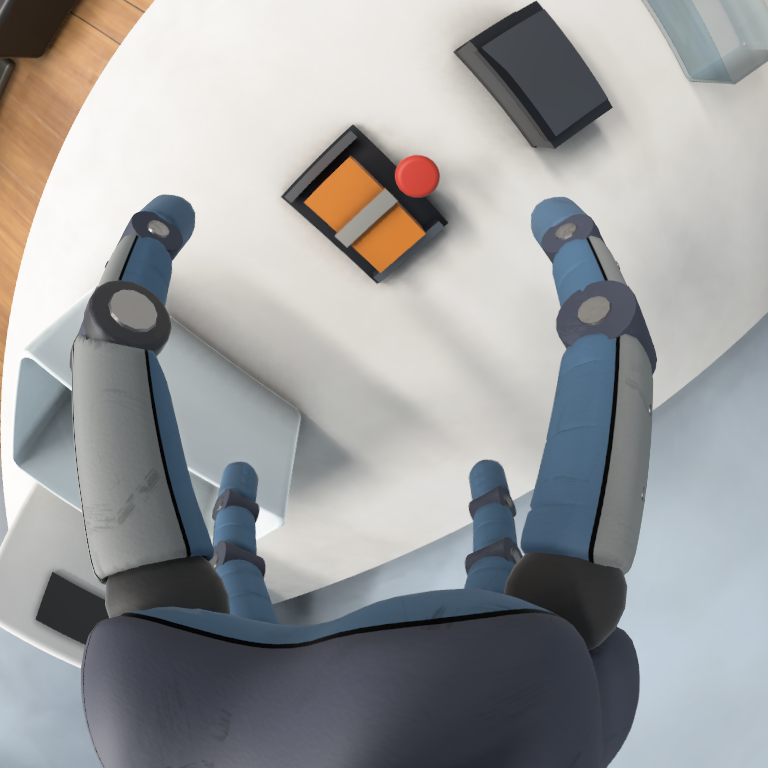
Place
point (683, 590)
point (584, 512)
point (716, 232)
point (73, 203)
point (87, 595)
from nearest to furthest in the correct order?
point (584, 512)
point (73, 203)
point (716, 232)
point (683, 590)
point (87, 595)

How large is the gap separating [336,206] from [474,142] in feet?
0.41

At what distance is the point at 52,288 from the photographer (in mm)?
284

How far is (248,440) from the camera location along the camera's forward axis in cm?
31.3

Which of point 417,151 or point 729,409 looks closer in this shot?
point 417,151

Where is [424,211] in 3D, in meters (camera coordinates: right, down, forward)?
(0.032, -0.137, 0.274)

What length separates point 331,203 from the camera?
0.23 meters

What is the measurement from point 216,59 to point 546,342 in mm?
401

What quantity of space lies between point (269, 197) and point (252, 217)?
0.02 m

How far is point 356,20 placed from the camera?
17.9 cm

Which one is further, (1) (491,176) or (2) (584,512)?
(1) (491,176)

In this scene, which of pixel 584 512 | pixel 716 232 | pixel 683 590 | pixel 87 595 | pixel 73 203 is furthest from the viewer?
pixel 87 595

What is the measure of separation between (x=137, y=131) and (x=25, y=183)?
1426 millimetres

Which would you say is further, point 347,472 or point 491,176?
point 347,472

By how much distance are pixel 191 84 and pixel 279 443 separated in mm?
329

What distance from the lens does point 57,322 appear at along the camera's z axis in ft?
0.69

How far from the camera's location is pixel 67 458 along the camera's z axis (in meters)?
0.31

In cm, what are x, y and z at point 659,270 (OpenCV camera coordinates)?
(29.4, -12.1, 30.9)

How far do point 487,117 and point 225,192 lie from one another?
0.22 m

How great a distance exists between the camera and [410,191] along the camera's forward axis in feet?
0.69

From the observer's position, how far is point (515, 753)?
0.056ft

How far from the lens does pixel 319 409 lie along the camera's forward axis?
1.320ft

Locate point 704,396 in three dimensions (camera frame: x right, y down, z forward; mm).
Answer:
(531, 21, 457)
